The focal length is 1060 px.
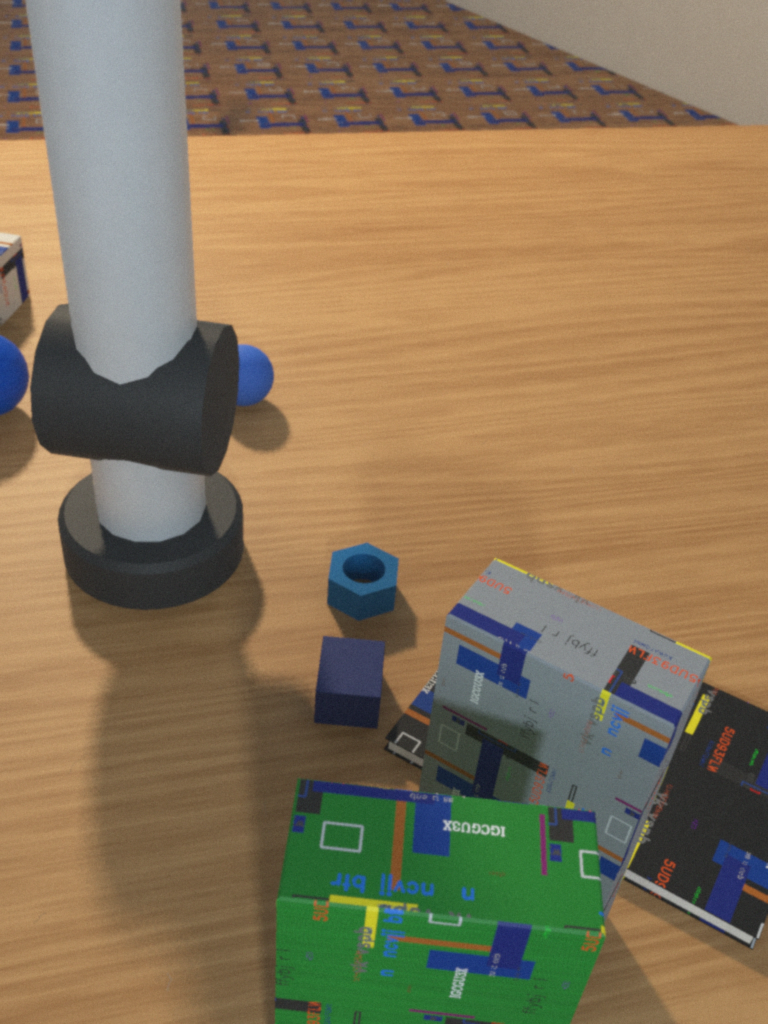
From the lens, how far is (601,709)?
0.352 m

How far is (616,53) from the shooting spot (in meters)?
3.911

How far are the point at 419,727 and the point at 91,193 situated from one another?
0.294 meters

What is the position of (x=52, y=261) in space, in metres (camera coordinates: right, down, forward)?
(-0.278, -0.210, 0.890)

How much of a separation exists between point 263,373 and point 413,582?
197mm

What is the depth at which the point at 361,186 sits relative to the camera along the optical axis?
105.2 cm

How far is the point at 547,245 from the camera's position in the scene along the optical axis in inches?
38.65

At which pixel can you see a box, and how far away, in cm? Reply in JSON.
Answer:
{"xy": [558, 708], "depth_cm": 36.3}

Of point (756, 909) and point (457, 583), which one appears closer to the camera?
point (756, 909)

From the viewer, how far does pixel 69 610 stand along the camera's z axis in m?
0.589

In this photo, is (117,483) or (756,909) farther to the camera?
(117,483)

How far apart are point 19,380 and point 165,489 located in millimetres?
195

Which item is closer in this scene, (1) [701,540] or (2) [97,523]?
(2) [97,523]

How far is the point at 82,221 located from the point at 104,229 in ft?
0.034

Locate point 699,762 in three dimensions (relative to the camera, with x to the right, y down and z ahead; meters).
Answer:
(0.157, 0.125, 0.529)

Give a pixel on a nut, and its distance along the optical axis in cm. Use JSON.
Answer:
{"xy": [365, 568], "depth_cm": 62.0}

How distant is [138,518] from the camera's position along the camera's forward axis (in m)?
0.574

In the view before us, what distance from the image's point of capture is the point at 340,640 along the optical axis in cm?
55.3

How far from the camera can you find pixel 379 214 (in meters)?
1.006
